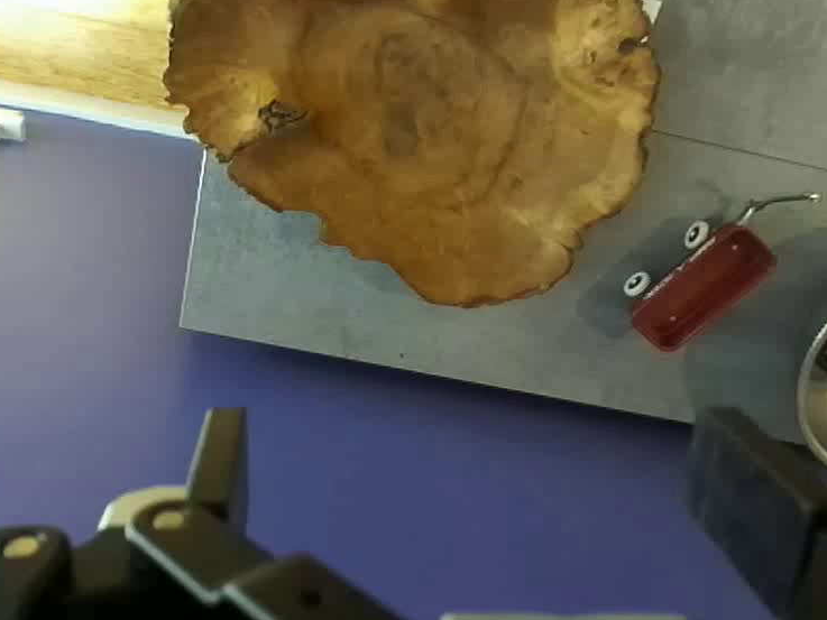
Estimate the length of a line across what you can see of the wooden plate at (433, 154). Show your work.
Physical size ≈ 30.3 cm
Edges: (172, 105), (646, 135)
Size in pixels = √((646 - 172)² + (135 - 105)²) = 475 px
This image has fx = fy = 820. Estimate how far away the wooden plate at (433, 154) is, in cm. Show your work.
Depth = focal length × physical size / size in pixels = 820 × 30.3 / 475 = 52.3 cm
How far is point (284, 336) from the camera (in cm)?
65.6
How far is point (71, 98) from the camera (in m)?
1.249
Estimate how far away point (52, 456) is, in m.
0.564
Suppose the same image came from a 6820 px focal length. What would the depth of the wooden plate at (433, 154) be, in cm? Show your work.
Depth = focal length × physical size / size in pixels = 6820 × 30.3 / 475 = 435.0 cm
